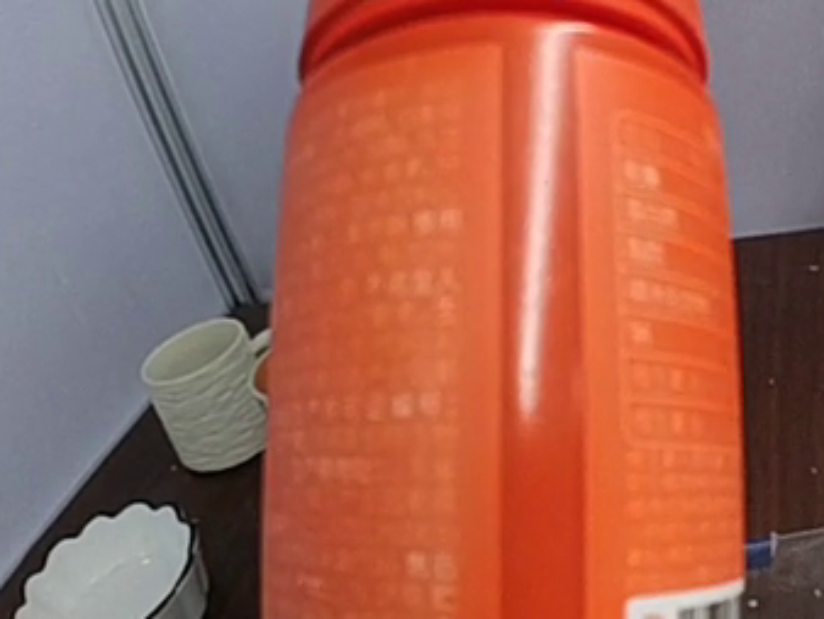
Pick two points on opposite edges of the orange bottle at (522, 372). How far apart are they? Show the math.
Physical span ≈ 4.6 cm
Endpoints: (271, 372), (737, 372)
Span in pixels = 737 - 271 = 466 px
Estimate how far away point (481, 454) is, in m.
0.066
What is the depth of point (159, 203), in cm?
83.6
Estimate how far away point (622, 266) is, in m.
0.071
